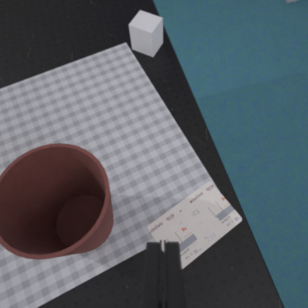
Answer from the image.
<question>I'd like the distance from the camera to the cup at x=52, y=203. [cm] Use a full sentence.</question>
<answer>The cup at x=52, y=203 appears at a camera distance of 27.1 centimeters.</answer>
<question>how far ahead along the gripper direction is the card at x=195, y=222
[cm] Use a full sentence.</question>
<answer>In the gripper's forward direction, the gap from the tips to the card at x=195, y=222 measures 16.8 centimeters.</answer>
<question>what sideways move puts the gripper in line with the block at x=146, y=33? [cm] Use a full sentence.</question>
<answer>Taken left-right from the claw, the block at x=146, y=33 is located 1.8 centimeters left.</answer>
